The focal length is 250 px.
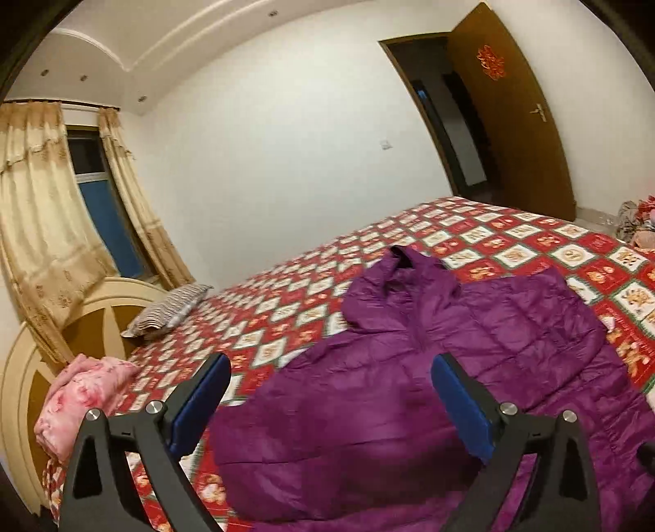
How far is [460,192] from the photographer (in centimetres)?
333.2

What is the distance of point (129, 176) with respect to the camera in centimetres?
140.4

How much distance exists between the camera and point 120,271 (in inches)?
51.84

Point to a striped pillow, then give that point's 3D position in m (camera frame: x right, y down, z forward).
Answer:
[172,307], at (-0.902, 0.146, 1.236)

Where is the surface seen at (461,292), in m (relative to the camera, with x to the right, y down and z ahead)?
(0.218, 0.018, 0.380)

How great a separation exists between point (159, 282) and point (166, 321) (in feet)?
2.29

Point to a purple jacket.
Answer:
(430, 368)

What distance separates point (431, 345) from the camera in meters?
0.31

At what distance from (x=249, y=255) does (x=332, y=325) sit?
1890 mm

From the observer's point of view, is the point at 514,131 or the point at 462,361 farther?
the point at 514,131

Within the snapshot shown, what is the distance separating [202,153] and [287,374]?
2306 millimetres

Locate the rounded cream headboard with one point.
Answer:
(94, 303)

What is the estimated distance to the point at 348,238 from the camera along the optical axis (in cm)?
122.8

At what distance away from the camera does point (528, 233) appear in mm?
461

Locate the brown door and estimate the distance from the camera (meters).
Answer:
[516, 114], 1.388 meters

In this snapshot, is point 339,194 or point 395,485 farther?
point 339,194

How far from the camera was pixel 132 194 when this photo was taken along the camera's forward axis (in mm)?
1422

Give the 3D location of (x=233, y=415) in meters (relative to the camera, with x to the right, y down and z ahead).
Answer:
(-0.158, 0.218, 0.350)

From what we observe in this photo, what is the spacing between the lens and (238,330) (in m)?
0.73

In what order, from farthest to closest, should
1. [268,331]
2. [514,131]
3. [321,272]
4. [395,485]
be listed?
[514,131] > [321,272] > [268,331] > [395,485]

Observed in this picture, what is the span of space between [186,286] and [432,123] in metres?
3.81

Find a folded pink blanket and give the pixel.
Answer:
[82,393]
